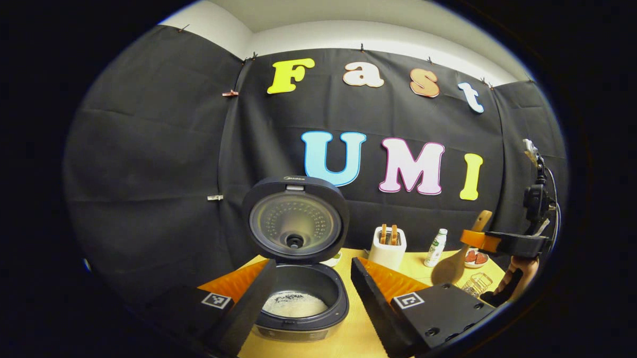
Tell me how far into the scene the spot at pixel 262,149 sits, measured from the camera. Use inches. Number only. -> 36.0
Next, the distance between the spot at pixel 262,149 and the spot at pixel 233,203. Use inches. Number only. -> 16.6
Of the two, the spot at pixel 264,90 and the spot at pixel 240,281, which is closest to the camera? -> spot at pixel 240,281
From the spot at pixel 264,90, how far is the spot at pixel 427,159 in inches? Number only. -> 42.8
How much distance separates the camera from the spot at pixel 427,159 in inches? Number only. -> 29.9
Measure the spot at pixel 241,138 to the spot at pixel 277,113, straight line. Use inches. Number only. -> 11.1
